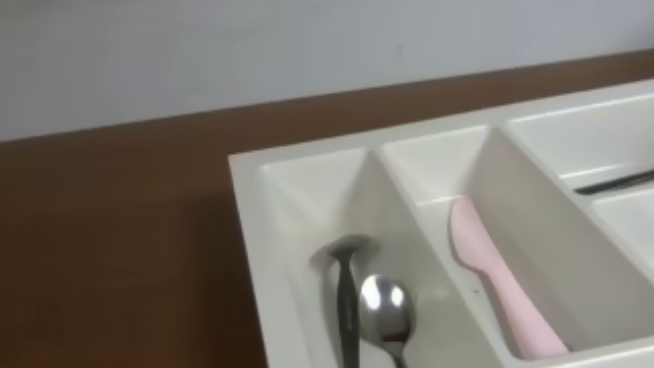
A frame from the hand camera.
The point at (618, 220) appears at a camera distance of 14.2 inches.
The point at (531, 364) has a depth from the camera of 10.2 inches.
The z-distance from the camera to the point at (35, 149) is 23.0 inches.
